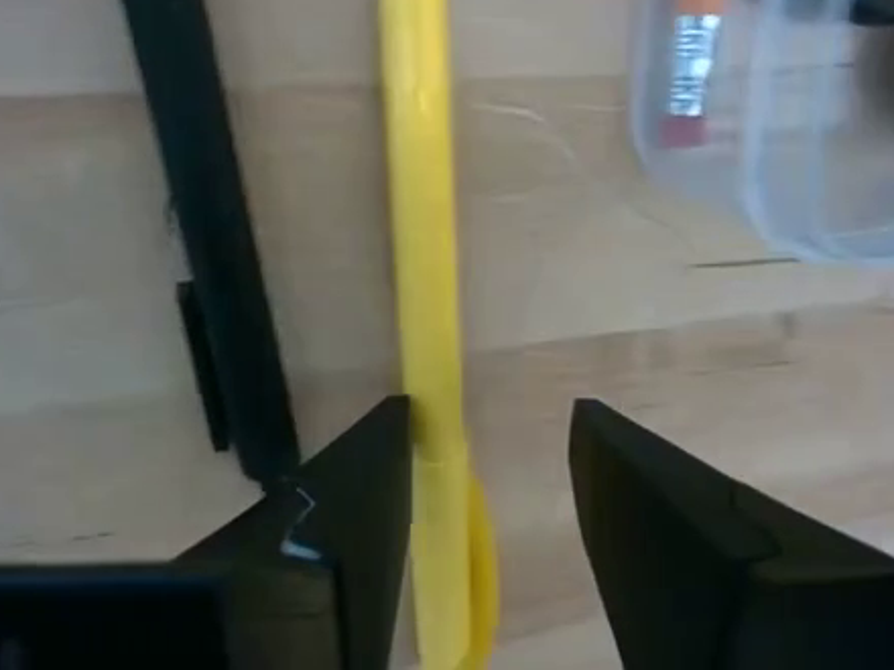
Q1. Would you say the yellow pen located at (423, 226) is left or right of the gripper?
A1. Left for the yellow pen located at (423, 226).

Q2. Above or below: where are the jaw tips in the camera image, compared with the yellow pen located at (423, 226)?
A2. The jaw tips appear below the yellow pen located at (423, 226) in the camera image.

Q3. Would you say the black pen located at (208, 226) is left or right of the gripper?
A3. Left for the black pen located at (208, 226).

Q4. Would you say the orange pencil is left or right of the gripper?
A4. Right for the orange pencil.

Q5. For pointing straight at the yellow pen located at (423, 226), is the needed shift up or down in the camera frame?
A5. Up in the wrist-cam view.

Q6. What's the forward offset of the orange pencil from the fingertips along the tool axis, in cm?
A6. 2.3 cm in the pointing direction.

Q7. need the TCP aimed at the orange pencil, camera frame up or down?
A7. Camera frame says up.

